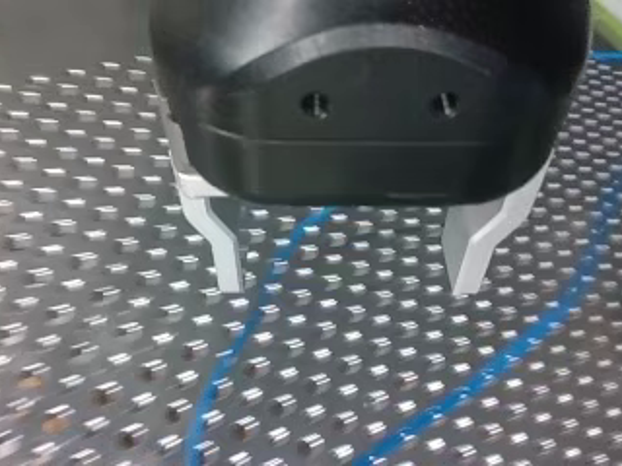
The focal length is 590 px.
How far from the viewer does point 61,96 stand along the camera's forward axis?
1.024 ft

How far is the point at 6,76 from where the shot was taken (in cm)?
30.8

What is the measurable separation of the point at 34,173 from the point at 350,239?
0.525 ft

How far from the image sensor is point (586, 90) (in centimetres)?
47.8

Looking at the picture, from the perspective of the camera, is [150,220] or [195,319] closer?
[195,319]

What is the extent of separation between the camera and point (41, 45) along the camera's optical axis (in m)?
0.33

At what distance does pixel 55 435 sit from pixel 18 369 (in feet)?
0.10

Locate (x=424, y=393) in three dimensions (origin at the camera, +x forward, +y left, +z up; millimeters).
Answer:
(276, -53, -75)

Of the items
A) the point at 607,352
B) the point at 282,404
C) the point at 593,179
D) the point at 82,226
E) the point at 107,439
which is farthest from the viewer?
the point at 593,179

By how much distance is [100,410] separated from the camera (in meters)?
0.23

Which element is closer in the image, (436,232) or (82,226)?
(82,226)

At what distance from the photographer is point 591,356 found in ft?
1.05

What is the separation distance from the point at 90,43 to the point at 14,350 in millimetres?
189

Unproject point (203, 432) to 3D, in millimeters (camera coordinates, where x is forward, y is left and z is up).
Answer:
(236, 43, -80)

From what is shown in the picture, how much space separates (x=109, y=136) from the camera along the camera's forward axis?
1.005ft

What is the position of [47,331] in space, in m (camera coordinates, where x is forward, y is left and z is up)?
(0.240, 0.108, -0.040)

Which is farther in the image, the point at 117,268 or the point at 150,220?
the point at 150,220

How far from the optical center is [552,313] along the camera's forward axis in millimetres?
330

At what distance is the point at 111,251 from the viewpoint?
269 mm

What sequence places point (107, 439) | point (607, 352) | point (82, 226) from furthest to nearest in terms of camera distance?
point (607, 352), point (82, 226), point (107, 439)

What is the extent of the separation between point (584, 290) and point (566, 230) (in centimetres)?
4.4

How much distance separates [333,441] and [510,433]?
0.09m

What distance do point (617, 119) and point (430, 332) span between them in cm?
28.6
